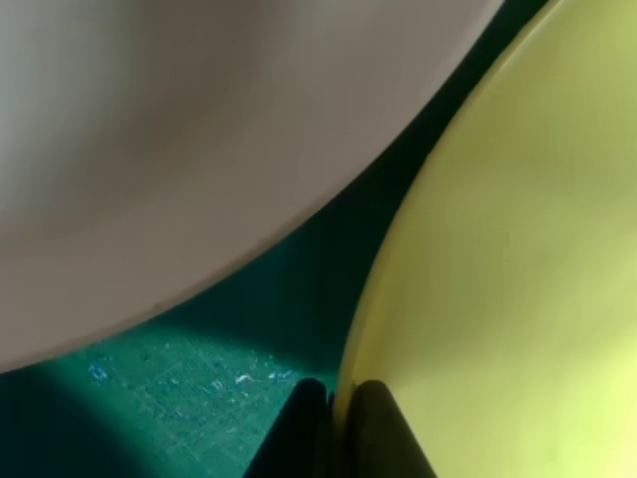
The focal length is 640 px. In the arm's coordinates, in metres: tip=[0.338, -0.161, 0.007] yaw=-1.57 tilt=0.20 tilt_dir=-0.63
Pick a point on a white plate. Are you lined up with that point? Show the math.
White plate: pixel (32, 126)
Going straight down, the gripper lands at: (325, 373)
Error right in the image ≈ -0.039 m
Error up in the image ≈ 0.043 m
Image right, in the arm's axes = (cos(yaw), sin(yaw)) = (cos(-1.57), sin(-1.57)) = (0.001, -1.000)
Image up, in the arm's axes = (-sin(yaw), cos(yaw)) = (1.000, 0.001)
Move = error right × image right + error up × image up = -0.039 × (0.001, -1.000) + 0.043 × (1.000, 0.001) = (0.043, 0.039) m
Target = tip + move = (0.338, -0.161) + (0.043, 0.039) = (0.381, -0.122) m
Distance to move = √(0.043² + 0.039²) = 0.058 m
Lined up (within 0.02 m)? 0.058 ≥ 0.02, so no
